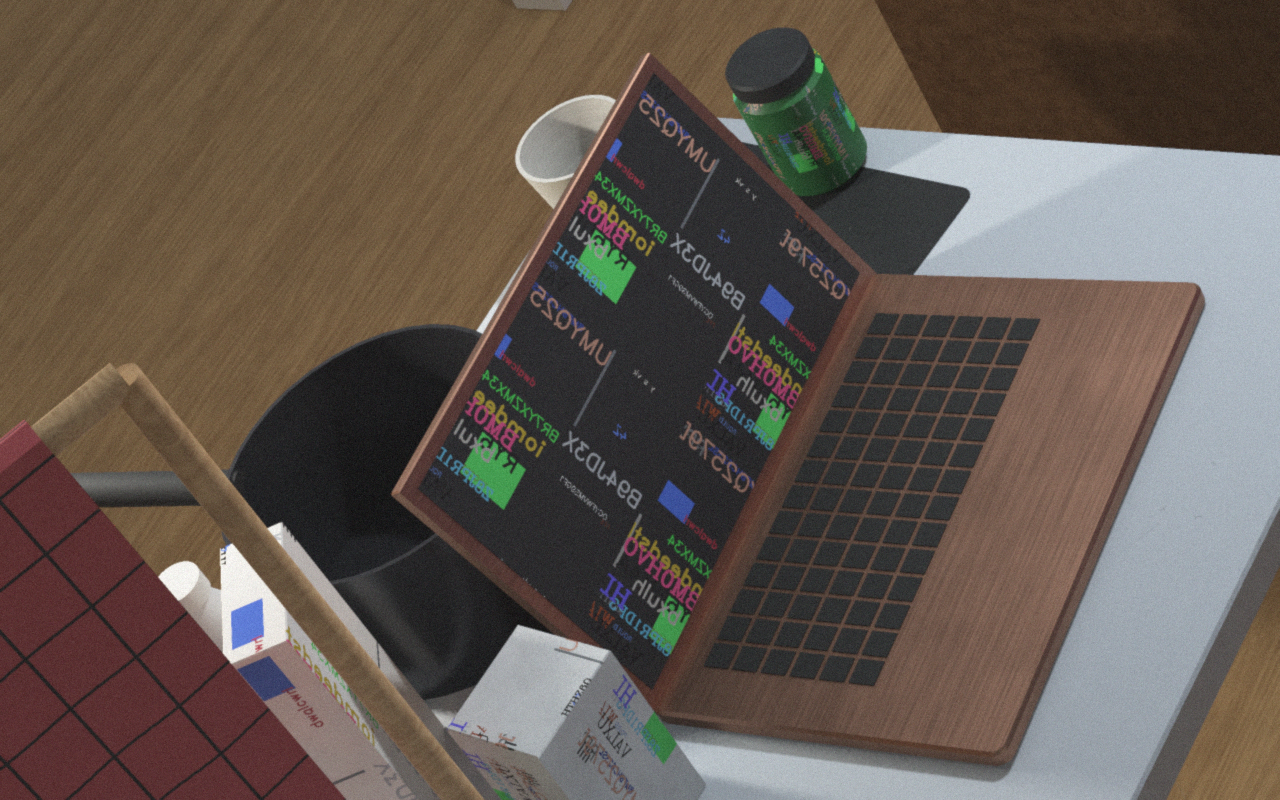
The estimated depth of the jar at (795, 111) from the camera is 1.96 m.
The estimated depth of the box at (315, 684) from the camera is 1.67 m.
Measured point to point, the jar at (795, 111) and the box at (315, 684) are 0.51 m apart.
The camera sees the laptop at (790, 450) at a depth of 1.85 m.
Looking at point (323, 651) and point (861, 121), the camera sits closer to point (323, 651).
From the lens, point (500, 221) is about 3.57 m away.
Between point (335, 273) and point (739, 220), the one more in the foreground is point (739, 220).
